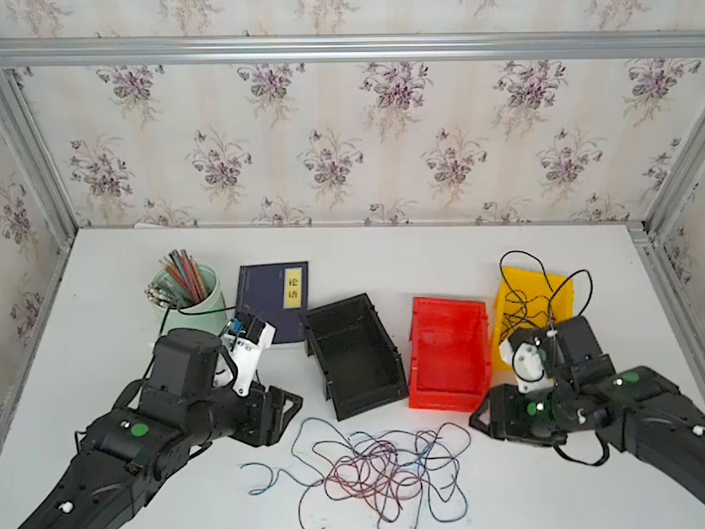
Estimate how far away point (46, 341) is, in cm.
106.4
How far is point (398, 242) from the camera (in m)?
1.280
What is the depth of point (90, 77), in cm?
103.2
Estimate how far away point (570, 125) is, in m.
1.122
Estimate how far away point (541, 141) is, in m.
1.143
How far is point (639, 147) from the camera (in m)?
1.142
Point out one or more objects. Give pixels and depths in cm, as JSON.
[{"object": "coloured pencils bundle", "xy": [179, 280], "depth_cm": 97.3}, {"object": "red wire", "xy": [387, 479], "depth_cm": 89.2}]
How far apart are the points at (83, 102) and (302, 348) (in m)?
0.568
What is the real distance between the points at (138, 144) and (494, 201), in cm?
69.7
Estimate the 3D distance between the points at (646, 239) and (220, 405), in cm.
97.6
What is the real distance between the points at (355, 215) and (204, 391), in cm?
67.9
